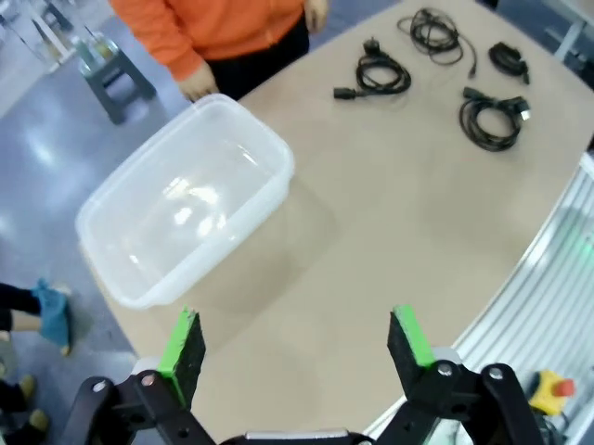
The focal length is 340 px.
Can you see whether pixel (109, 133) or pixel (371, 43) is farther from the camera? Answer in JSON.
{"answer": "pixel (109, 133)"}
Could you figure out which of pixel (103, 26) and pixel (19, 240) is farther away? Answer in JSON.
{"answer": "pixel (103, 26)"}
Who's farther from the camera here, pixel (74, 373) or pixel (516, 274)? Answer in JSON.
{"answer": "pixel (74, 373)"}
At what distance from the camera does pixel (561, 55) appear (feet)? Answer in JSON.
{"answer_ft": 4.1}
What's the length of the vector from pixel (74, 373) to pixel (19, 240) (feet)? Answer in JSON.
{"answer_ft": 3.2}
